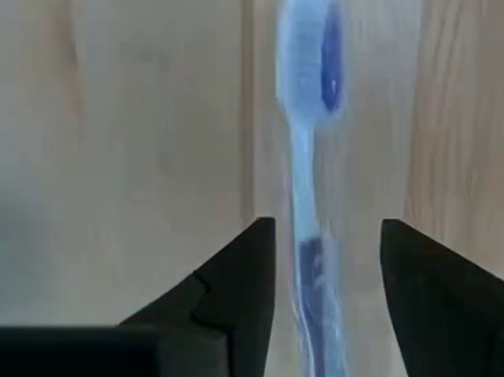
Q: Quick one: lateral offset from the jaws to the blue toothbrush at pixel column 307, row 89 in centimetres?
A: Left 0.5 cm
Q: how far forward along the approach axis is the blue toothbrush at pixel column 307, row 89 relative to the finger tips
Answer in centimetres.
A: 2.2 cm
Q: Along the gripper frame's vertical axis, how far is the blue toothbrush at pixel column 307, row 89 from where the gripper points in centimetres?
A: Up 3.1 cm
